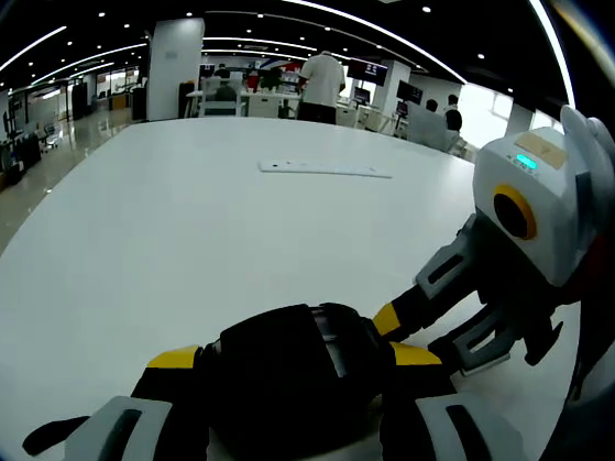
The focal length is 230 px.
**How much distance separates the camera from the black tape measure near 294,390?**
about 0.061 m

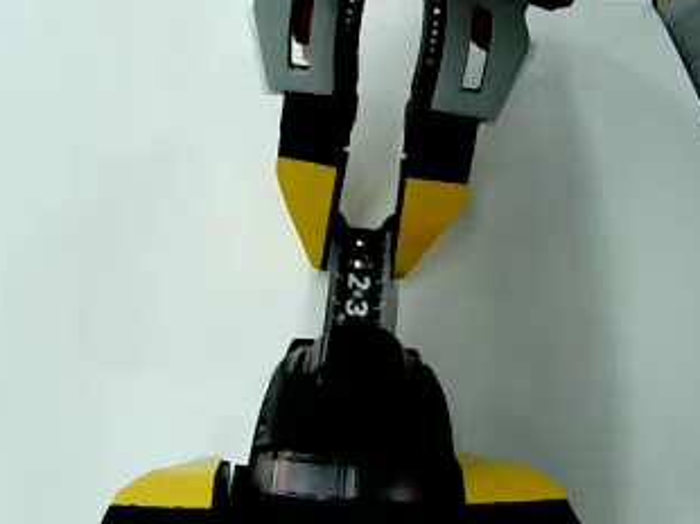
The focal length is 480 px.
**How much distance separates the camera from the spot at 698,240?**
about 0.192 m

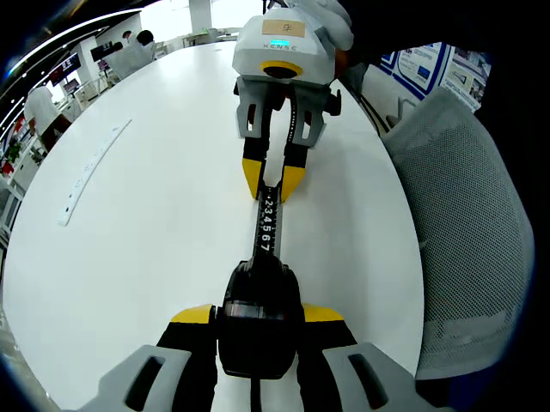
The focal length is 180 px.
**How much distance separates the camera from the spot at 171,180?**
about 0.227 m

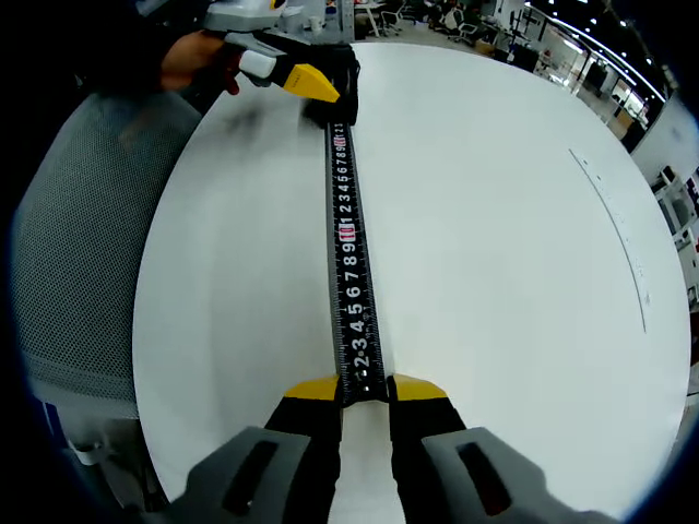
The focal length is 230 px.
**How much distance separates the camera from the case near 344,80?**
about 0.168 m

